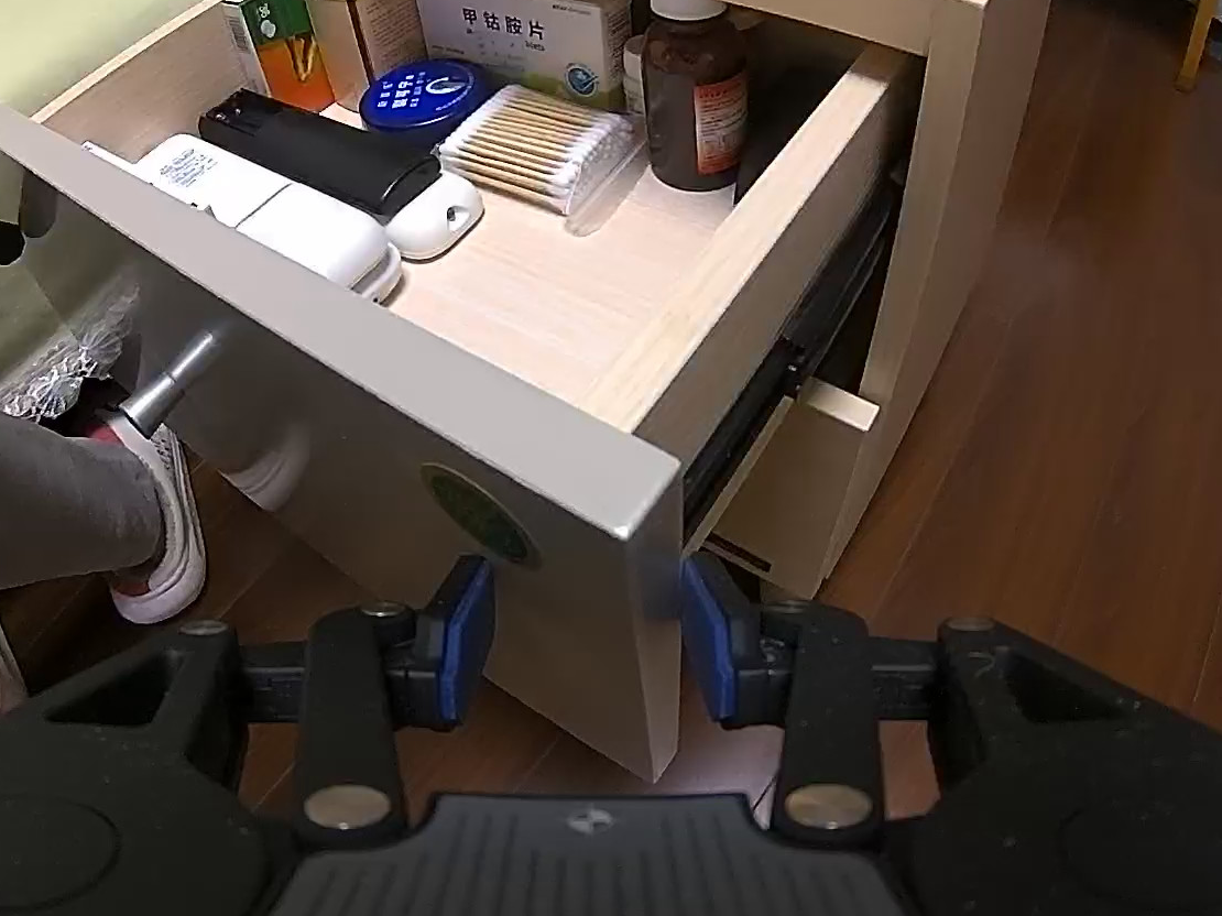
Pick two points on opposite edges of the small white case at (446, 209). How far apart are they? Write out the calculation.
True span ≈ 4.1 cm
Endpoints: (400, 252), (473, 186)
Span in the image = √((473 − 400)² + (252 − 186)²) = 98 px
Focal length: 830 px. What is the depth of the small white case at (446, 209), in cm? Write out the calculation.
Distance from the camera = focal length × true span ÷ span in the image = 830 × 4.1 ÷ 98 = 34.7 cm
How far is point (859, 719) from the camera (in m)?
0.067
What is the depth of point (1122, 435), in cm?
65.6
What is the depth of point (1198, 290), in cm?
75.7
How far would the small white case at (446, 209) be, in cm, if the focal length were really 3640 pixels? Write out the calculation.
Distance from the camera = focal length × true span ÷ span in the image = 3640 × 4.1 ÷ 98 = 152.3 cm
